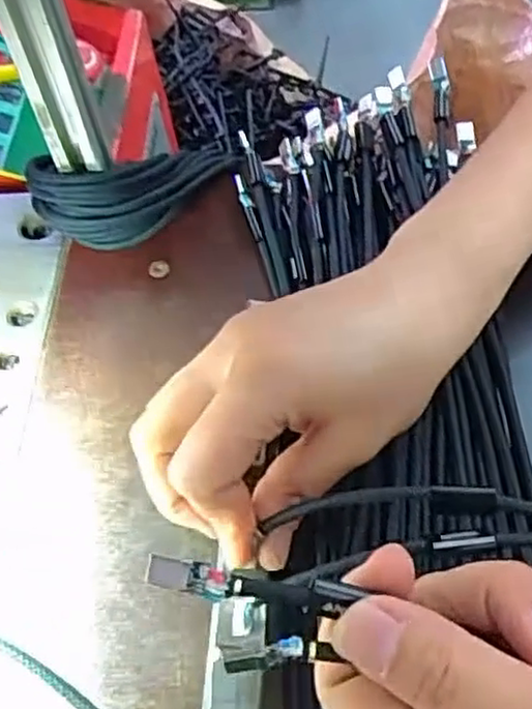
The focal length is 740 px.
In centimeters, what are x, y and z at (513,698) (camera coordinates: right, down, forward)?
(5.1, 7.0, 15.1)

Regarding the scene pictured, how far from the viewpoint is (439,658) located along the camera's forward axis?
160 mm

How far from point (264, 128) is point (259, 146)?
0.070 feet

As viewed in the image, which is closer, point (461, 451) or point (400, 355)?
point (400, 355)

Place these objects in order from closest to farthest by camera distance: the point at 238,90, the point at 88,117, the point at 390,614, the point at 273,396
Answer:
the point at 390,614, the point at 273,396, the point at 88,117, the point at 238,90

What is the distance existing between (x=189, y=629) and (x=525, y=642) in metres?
0.131

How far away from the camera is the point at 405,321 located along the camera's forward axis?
0.770 feet

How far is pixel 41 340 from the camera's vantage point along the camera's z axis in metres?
0.340

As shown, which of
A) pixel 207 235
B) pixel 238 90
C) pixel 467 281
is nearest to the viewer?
pixel 467 281

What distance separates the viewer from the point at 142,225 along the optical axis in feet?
1.159

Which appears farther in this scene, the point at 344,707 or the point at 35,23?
the point at 35,23

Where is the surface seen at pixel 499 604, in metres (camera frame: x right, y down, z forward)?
(0.056, 0.060, 0.176)

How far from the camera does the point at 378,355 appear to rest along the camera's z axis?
23.2 centimetres

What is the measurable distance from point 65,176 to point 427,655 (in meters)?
0.252

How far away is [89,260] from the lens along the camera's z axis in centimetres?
36.1

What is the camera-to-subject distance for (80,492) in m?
0.298

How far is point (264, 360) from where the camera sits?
0.746 feet

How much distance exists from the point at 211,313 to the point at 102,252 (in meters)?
0.067

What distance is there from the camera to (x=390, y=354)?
0.766 ft

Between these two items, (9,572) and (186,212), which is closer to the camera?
(9,572)

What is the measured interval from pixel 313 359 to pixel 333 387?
0.011 m

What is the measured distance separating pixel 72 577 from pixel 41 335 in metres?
0.115

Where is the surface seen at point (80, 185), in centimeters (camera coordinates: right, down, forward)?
(-8.3, -7.6, 32.8)
